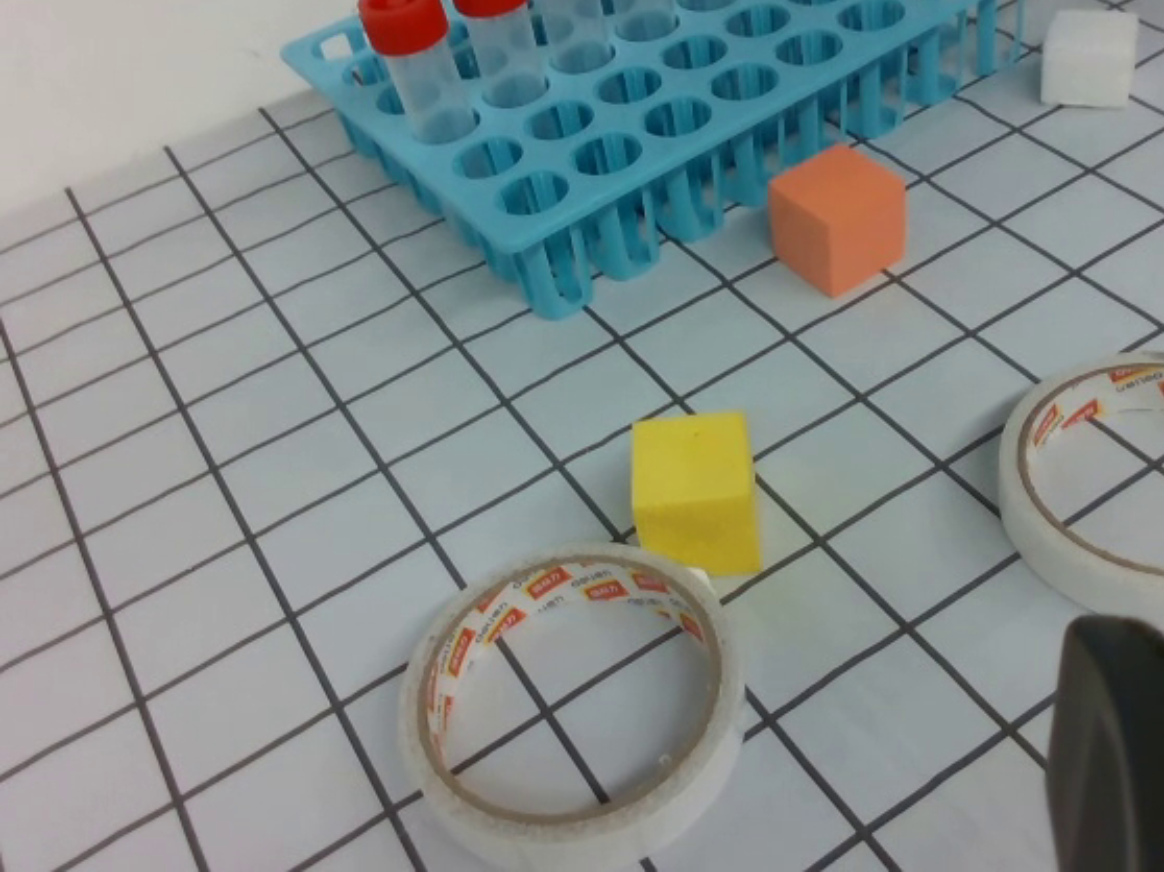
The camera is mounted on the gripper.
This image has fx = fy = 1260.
Input: Looking through the camera, which side of the white cube at 1092,42 does the tape roll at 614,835 not sit on, right or left?
Output: Right.
Input: Looking from the camera, on which side of the white cube at 1092,42 would you find the orange cube at 837,205, left or right?
Output: Left.
Input: After a quarter turn clockwise of the image, which of the tape roll or the orange cube at 837,205 lies closer to the right edge?
Output: The orange cube.
Input: If you index the photo as a matrix with rows counted from the top, does the yellow cube at 693,476 sit in an earlier row than the tape roll?
Output: Yes.
Input: Suppose the tape roll gets carried past the orange cube at 837,205 to its far side. Would it go right or left across the image?
Output: Right.
